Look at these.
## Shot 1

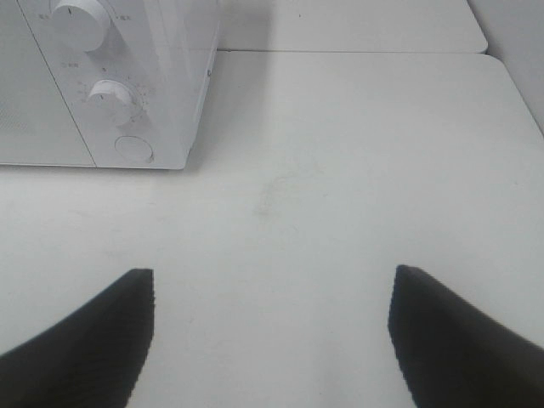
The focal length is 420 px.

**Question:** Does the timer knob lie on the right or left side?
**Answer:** left

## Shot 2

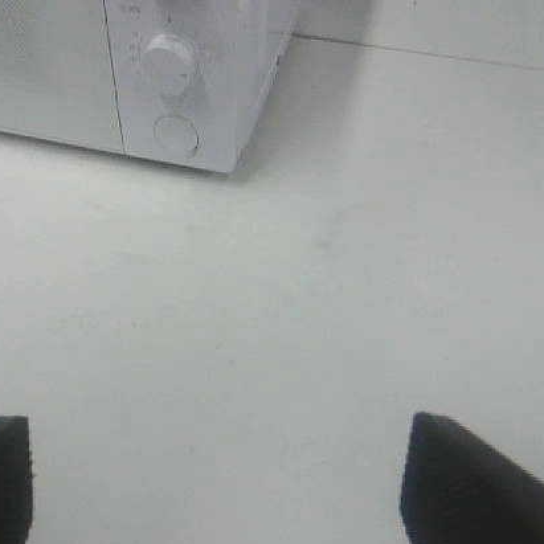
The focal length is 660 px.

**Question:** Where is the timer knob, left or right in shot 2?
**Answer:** left

